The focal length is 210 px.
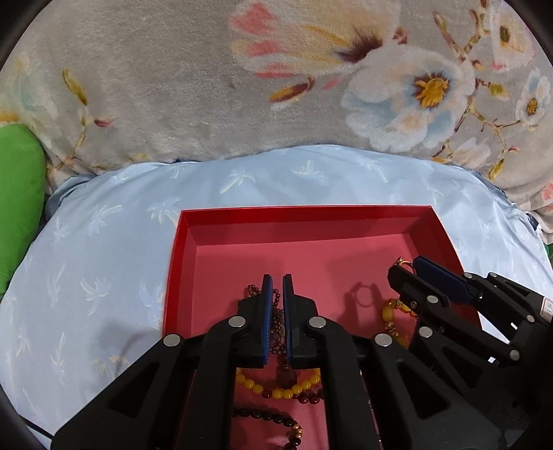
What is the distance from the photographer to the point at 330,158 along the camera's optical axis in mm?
258

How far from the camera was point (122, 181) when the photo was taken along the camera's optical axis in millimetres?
224

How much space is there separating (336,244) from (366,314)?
0.073 meters

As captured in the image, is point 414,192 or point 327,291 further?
point 414,192

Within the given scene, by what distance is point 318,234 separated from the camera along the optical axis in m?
0.194

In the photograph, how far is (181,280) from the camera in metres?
0.141

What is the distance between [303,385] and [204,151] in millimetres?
302

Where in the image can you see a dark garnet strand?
(276, 322)

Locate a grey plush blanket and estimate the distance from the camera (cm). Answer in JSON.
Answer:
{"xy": [166, 86], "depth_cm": 18.2}

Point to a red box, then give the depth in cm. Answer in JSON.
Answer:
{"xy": [303, 211], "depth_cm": 16.7}

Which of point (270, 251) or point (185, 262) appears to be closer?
point (185, 262)

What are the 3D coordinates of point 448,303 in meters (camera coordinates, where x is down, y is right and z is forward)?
(0.044, 0.095, 0.083)

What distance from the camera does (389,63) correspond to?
0.553ft

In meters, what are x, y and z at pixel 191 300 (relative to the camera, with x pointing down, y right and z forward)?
(0.062, -0.069, 0.157)

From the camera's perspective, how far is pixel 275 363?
13.2 centimetres

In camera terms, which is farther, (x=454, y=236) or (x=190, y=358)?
(x=454, y=236)

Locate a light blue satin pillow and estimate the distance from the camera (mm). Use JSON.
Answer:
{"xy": [104, 242], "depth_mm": 170}

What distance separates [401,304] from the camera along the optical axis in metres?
0.161

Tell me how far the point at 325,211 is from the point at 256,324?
116mm

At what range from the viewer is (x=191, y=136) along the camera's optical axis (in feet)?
0.845

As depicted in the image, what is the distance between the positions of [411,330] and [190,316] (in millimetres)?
192
